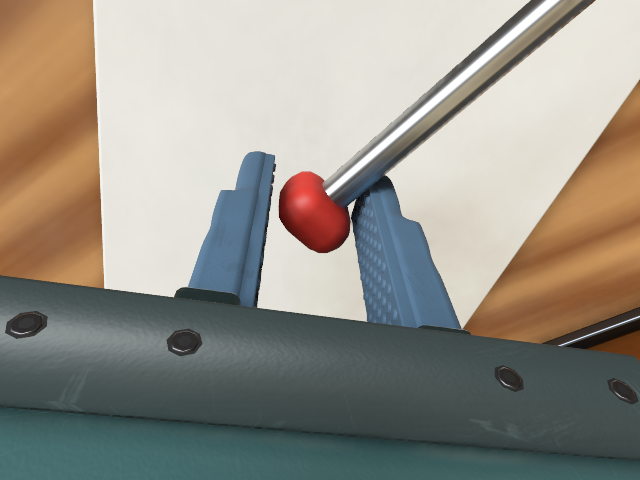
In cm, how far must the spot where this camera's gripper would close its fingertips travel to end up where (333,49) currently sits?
5.8

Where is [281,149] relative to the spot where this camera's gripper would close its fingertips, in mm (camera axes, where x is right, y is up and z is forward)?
(-16, 22, 37)

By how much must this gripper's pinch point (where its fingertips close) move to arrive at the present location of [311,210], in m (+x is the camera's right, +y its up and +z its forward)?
(-0.001, -0.010, -0.024)

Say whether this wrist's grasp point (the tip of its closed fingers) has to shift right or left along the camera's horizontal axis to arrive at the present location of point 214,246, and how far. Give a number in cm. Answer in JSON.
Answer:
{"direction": "left", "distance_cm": 2.3}

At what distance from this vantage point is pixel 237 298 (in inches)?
3.18

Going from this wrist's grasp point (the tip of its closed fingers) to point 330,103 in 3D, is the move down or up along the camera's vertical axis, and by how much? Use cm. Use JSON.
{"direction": "up", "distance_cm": 3.9}

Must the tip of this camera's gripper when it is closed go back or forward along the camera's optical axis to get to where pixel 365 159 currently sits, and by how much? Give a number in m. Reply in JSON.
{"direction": "back", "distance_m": 0.024}

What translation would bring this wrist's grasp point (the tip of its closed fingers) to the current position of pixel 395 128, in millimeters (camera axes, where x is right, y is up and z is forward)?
(24, 14, -28)

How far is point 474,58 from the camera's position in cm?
11.4

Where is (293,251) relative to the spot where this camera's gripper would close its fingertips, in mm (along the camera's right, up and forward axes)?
(-13, -26, 72)

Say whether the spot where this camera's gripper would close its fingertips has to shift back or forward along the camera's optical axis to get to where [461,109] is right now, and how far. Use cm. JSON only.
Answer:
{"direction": "back", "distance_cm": 3.1}

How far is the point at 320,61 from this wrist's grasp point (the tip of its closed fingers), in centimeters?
5.4

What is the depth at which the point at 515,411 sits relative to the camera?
0.06 m

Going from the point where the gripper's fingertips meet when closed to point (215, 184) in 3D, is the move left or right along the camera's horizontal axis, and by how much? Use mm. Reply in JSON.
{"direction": "left", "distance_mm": 48}

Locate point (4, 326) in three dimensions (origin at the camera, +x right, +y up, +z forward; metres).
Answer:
(-0.042, -0.011, 0.055)

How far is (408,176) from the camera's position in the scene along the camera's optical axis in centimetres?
19.8

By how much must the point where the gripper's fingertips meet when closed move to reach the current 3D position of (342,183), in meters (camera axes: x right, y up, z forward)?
(0.009, -0.002, -0.020)

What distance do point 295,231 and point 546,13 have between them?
9.0 cm

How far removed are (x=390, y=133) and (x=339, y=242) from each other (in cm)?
3.8
